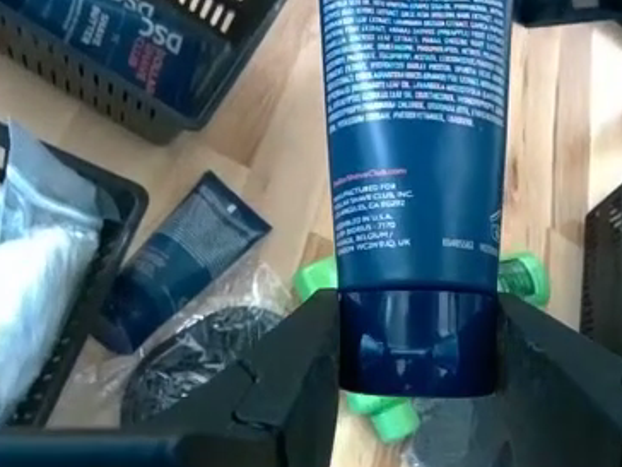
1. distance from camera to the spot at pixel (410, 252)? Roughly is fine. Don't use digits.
nine centimetres
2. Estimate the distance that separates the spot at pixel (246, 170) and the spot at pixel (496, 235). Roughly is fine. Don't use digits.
twenty-three centimetres
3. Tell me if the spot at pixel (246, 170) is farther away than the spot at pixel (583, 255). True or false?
false
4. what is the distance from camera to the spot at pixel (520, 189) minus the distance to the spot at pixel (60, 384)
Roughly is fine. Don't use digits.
twenty-one centimetres
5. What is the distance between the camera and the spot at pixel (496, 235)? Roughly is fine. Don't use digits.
ten centimetres
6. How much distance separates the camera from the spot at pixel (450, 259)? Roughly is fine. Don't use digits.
nine centimetres
